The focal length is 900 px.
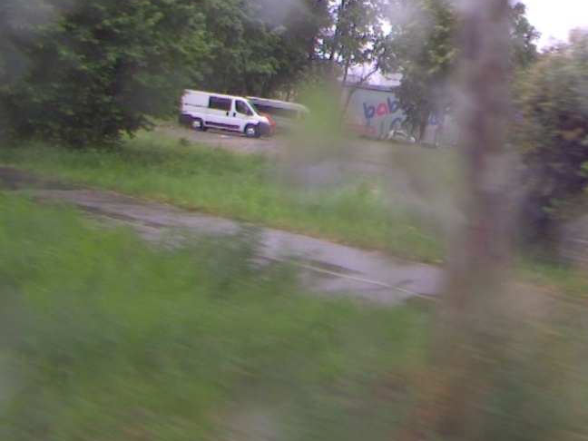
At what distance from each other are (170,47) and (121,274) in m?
14.3

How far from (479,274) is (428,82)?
1909 centimetres

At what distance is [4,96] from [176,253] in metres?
14.1

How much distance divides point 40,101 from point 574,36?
11.4 metres

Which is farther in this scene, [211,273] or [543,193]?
[543,193]

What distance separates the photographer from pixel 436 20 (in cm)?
2197

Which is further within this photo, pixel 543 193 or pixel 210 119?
pixel 210 119

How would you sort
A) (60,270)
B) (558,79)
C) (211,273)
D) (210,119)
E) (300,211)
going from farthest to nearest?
(210,119) → (300,211) → (558,79) → (211,273) → (60,270)

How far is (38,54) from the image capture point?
1997 cm

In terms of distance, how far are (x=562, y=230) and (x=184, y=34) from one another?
11492 mm

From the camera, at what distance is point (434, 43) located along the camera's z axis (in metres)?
21.9

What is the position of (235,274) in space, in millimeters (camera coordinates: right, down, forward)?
(-391, 379, 7022)

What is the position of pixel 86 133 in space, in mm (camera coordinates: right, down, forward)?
(-4301, -1842, 21188)

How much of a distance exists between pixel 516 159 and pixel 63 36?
18.4 m

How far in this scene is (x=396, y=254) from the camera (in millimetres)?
11753

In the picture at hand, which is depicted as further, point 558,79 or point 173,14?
point 173,14

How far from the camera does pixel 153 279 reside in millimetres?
6658

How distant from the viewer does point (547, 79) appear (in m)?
12.2

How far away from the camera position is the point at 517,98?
3.76 metres

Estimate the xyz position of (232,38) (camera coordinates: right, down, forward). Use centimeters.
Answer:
(-341, -1050, 5577)

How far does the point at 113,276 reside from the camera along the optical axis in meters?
6.49

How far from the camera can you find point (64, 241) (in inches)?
276

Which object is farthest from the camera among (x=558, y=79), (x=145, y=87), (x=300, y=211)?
(x=145, y=87)
